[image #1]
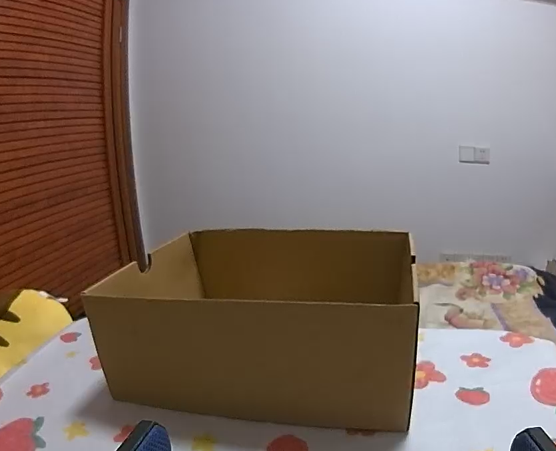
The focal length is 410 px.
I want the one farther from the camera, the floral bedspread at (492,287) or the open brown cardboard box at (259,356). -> The floral bedspread
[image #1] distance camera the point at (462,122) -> 196.3 centimeters
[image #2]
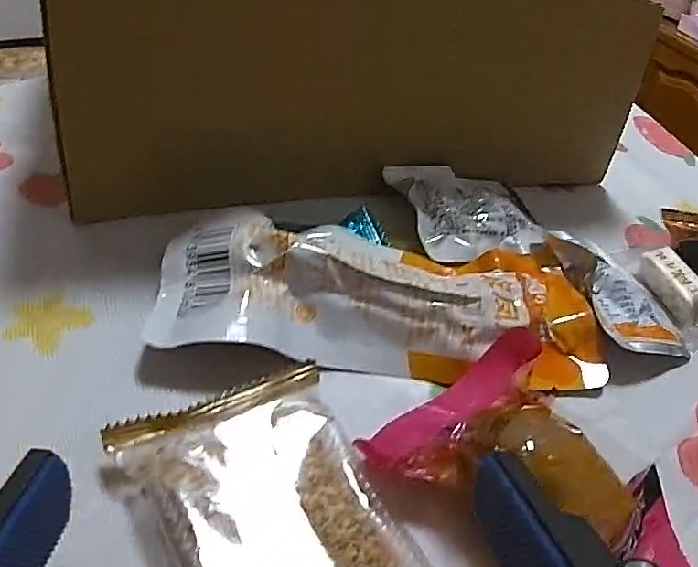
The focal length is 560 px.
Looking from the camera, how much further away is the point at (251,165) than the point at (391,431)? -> 8.0 centimeters
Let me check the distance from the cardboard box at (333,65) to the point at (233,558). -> 17.9 centimeters
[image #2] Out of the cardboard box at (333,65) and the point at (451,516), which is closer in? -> The point at (451,516)
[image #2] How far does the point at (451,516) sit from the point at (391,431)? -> 3.1 centimeters
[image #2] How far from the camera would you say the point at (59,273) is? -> 19.6 centimeters
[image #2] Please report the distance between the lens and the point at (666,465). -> 17.4 centimeters
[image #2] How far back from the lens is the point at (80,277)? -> 19.7 centimeters
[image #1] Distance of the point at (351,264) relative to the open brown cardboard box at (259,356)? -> 23.3 centimeters
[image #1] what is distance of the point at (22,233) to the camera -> 93.9 centimeters
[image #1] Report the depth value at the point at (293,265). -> 53.5 centimeters
